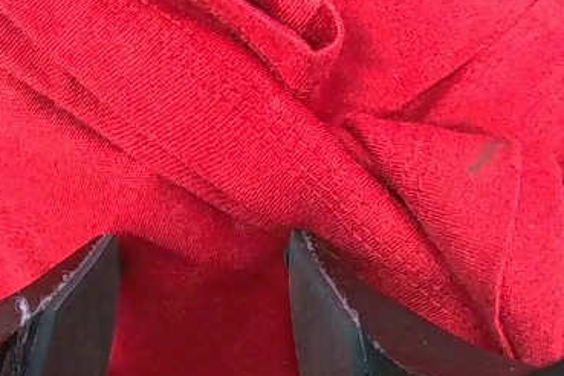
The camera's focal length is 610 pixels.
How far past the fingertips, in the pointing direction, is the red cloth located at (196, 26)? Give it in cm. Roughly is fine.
3 centimeters
